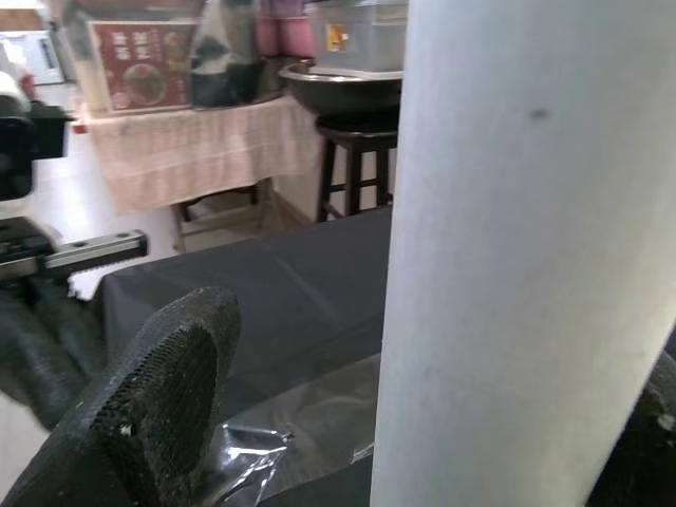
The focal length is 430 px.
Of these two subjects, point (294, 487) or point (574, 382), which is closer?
point (574, 382)

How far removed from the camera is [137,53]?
2.598 ft

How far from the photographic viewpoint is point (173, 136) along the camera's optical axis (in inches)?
33.60

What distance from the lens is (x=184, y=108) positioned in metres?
0.87

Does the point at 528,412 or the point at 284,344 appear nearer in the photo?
the point at 528,412

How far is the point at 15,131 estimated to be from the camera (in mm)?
174

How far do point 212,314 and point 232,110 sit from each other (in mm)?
894

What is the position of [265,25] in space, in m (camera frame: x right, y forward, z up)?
(-0.157, 0.921, 0.482)

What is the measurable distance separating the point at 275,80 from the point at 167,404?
0.98 meters

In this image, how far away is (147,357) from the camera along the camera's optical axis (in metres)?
0.07

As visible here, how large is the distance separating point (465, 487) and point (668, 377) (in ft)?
0.11

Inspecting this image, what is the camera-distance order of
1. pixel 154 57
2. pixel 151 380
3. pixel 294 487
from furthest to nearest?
pixel 154 57
pixel 294 487
pixel 151 380

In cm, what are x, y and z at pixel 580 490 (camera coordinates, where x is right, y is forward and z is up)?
(3.6, 6.2, -3.6)

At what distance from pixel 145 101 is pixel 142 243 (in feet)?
2.34

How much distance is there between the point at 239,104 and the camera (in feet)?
3.02

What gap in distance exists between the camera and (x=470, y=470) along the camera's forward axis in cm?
6.0

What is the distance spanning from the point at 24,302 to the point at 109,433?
156 millimetres

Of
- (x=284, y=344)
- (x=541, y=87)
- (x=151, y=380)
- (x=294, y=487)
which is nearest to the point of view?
(x=541, y=87)

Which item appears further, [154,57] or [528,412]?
[154,57]

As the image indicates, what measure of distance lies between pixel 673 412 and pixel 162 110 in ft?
3.07

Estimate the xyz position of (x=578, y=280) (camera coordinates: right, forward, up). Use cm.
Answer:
(2.7, 4.7, -0.4)

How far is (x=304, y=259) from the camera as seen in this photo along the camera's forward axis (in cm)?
41.2

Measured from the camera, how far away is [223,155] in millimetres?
926
